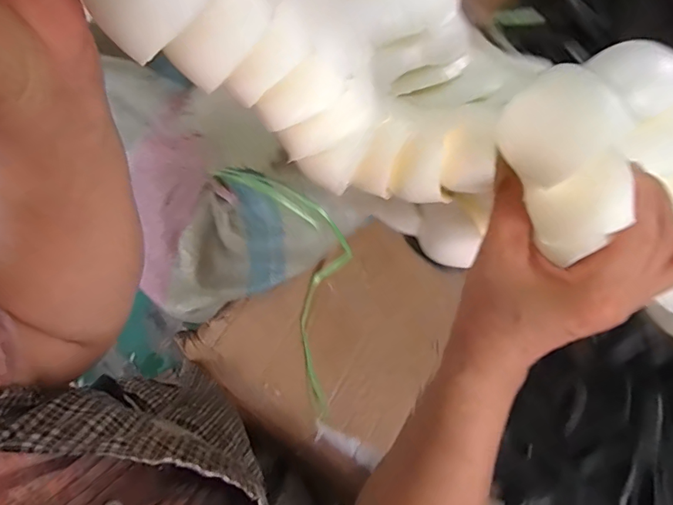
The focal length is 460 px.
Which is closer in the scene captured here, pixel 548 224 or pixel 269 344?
pixel 548 224

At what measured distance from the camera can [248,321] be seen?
0.744m

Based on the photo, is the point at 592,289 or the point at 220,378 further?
the point at 220,378

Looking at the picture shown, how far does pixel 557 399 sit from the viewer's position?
68.0 centimetres

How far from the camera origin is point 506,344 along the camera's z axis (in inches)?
9.66

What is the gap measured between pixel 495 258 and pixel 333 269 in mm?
506

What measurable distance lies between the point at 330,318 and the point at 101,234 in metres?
0.533

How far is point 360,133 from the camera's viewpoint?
0.690 ft

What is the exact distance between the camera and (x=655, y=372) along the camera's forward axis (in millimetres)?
651

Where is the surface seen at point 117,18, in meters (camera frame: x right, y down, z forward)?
(-0.064, -0.068, 0.134)

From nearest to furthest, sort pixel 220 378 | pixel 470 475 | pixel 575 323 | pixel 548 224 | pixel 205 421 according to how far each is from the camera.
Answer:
pixel 548 224 → pixel 575 323 → pixel 470 475 → pixel 205 421 → pixel 220 378

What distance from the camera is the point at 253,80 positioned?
17.5 cm

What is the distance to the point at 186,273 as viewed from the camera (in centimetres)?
68.0

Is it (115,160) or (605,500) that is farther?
(605,500)

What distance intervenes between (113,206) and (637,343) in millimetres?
734

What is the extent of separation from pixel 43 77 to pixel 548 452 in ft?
2.400

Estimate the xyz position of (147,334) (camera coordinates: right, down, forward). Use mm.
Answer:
(-573, 249, 1399)

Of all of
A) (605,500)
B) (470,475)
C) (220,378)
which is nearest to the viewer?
(470,475)

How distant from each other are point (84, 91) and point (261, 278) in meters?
0.551

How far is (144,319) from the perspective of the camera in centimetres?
138.7

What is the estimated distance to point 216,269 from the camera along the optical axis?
0.685 metres

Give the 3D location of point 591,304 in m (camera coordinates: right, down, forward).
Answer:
(0.121, 0.025, 0.220)

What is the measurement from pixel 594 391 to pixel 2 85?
2.431 ft
